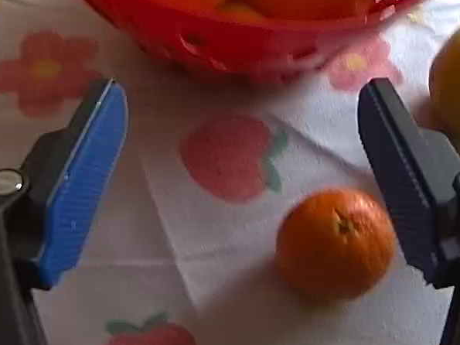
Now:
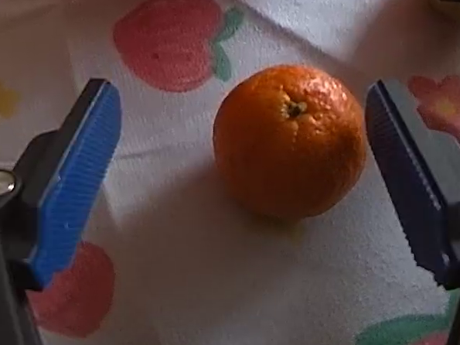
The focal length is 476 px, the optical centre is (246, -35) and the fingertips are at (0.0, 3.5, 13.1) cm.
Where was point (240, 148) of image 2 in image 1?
[299, 256]
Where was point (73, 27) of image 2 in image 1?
[144, 144]
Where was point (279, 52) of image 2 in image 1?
[319, 168]
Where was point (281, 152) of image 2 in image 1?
[335, 258]
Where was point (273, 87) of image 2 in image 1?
[326, 210]
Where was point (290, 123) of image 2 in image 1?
[340, 237]
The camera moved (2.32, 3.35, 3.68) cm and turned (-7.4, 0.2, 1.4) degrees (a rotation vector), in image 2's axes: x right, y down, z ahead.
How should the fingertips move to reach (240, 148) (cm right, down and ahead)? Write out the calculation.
Same point in image 1: (299, 256)
Lens distortion: too large to triangulate
Depth ≈ 12.0 cm
Right of the camera ≈ -0.2 cm
Down from the camera ≈ 4.9 cm
Offset = (right, down, depth) − fingertips = (-0.2, 4.9, 12.0) − (0.0, 3.5, 13.1) = (-0.2, 1.4, -1.1) cm
Between the fingers? maybe
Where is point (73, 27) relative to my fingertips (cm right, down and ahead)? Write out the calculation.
Same point in image 1: (144, 144)
Lens distortion: large, but it has little effect on this depth
Corrected for the turn = (144, 144) rotated by (7.4, -0.2, -1.4) degrees = (150, 79)
Disparity in x = 150 − 73 = 77 px
Pixels from centre = 150 − 246 = -96 px
Depth = (focal length × move right − pixels from centre × move ahead) ÷ disparity = (476 × 2.32 − (-96) × 3.68) ÷ 77 = (1104.32 − (-353.28)) ÷ 77 = 1457.6 ÷ 77 = 18.9 cm
Right of the camera ≈ -7.2 cm
Down from the camera ≈ 2.6 cm
Offset = (right, down, depth) − fingertips = (-7.2, 2.6, 18.9) − (0.0, 3.5, 13.1) = (-7.2, -0.9, 5.8) cm
Between the fingers? no
